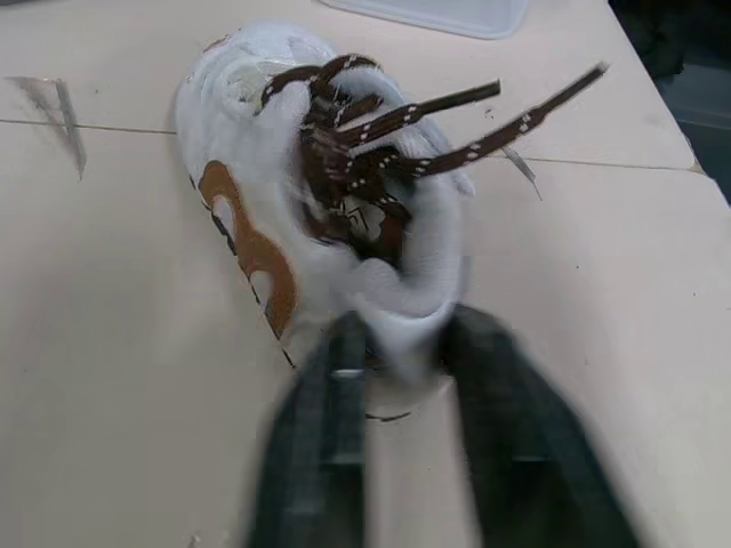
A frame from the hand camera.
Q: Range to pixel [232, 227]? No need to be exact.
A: 13 centimeters
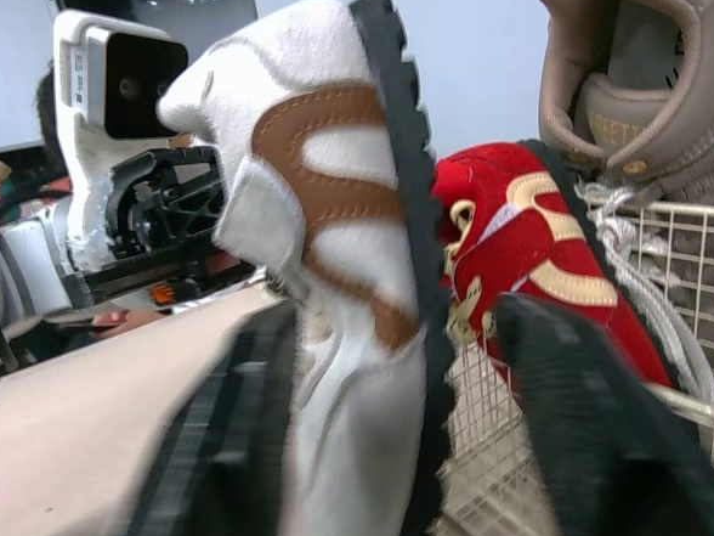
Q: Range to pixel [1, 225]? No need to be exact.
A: 22 centimeters
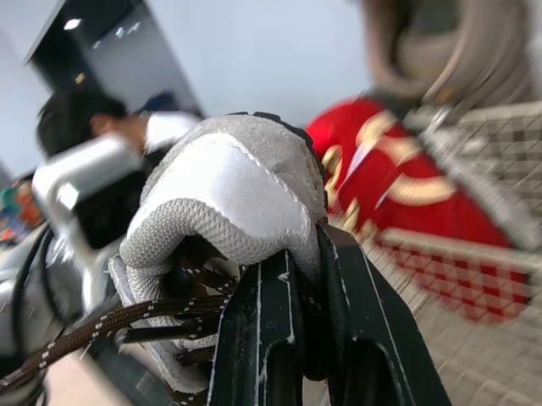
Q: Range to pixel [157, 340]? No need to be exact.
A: 8 centimeters
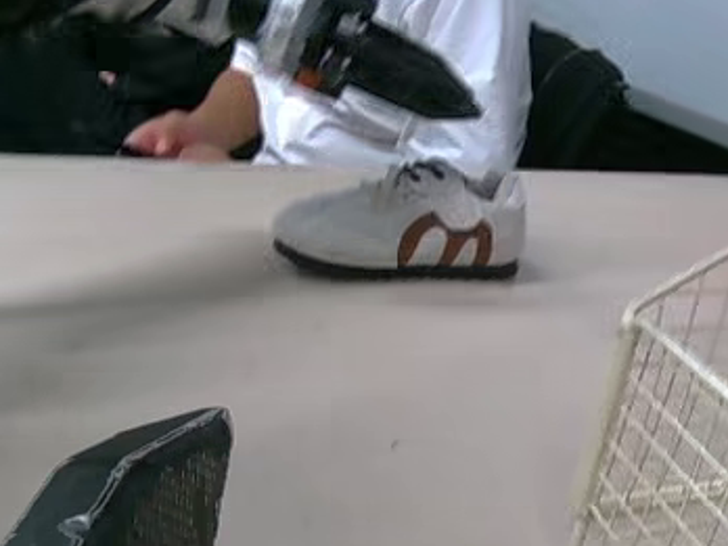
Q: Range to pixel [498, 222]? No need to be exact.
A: 50 centimeters
